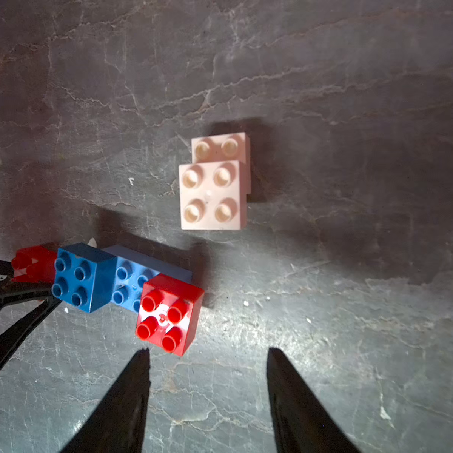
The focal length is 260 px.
Query: Still short of the square blue brick seen at (84, 265) after the jaws advance 3 centimetres straight ahead?
Result: Yes.
Query: I need to center on the square blue brick seen at (84, 265). Shift left or right?
Result: Left.
